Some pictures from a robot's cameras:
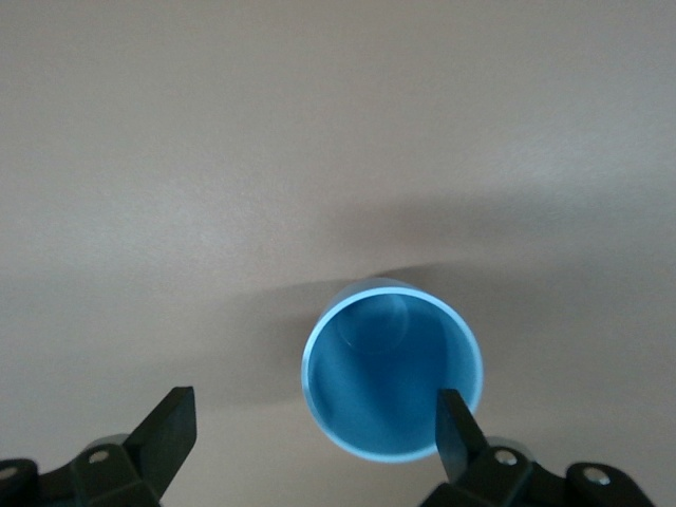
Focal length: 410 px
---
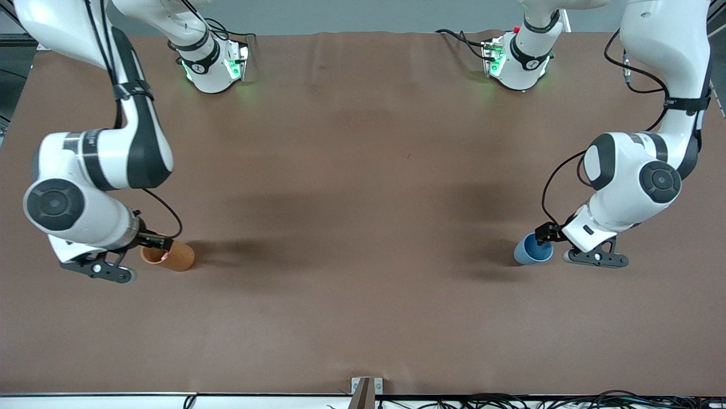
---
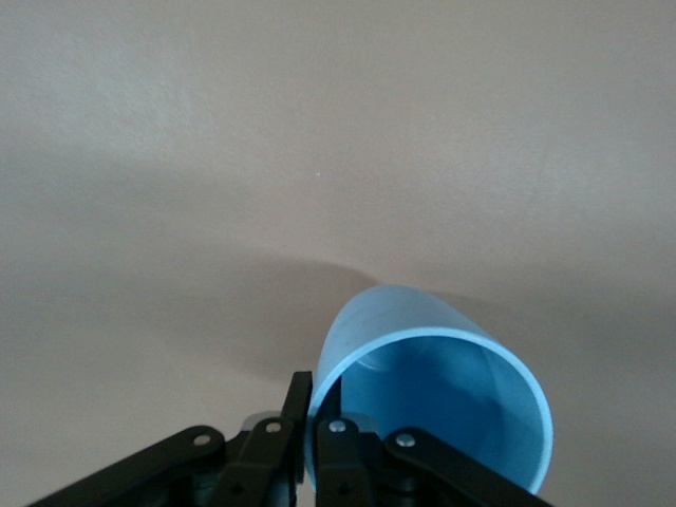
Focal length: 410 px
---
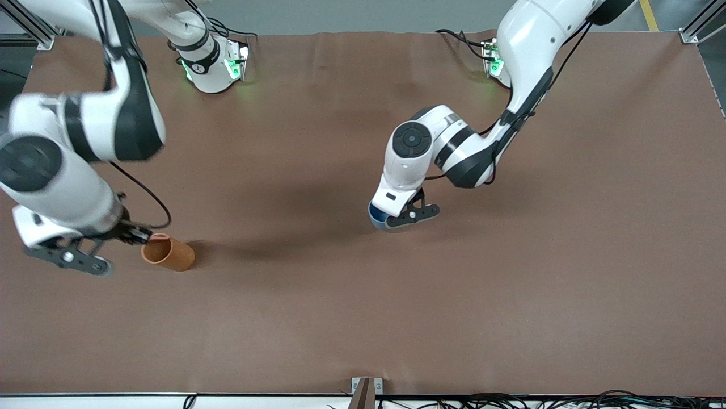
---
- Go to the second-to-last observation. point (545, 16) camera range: 23.3 centimetres
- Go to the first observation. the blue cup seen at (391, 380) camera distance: 24.4 centimetres
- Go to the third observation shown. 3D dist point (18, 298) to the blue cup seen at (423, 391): 25.8 centimetres
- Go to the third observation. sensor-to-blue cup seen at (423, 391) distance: 22.5 centimetres
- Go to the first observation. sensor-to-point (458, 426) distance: 12.3 centimetres
